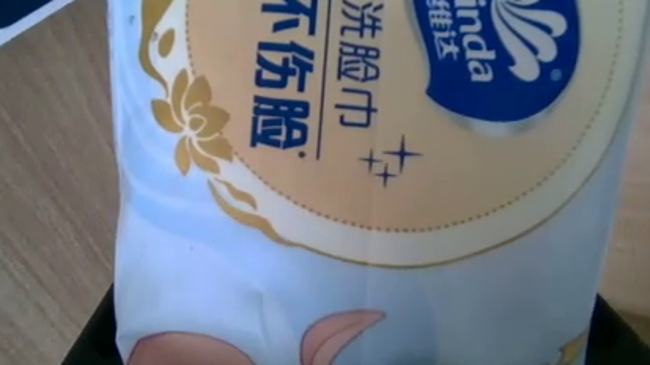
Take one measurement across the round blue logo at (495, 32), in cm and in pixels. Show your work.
Physical span ≈ 1.9 cm
Endpoints: (422, 32), (578, 32)
Span in the image = 578 − 422 = 156 px
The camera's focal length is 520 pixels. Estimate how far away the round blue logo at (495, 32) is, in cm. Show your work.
Distance from the camera = focal length × physical span ÷ span in the image = 520 × 1.9 ÷ 156 = 6.3 cm
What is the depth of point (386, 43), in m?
0.06
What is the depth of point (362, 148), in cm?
6.4
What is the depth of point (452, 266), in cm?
6.7
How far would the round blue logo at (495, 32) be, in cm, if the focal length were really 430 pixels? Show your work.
Distance from the camera = focal length × physical span ÷ span in the image = 430 × 1.9 ÷ 156 = 5.2 cm
